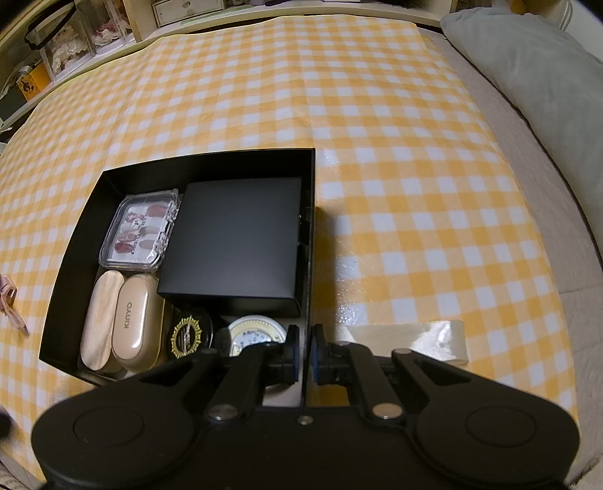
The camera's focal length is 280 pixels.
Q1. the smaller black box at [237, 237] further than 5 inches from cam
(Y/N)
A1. Y

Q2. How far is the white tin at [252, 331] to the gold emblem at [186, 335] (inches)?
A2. 1.8 inches

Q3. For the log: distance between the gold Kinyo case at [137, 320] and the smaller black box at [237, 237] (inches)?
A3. 3.6 inches

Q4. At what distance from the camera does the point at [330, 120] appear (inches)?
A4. 11.2 inches

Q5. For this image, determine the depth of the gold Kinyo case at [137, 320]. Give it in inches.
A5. 6.5 inches

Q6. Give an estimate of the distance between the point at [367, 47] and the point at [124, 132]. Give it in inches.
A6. 15.7 inches

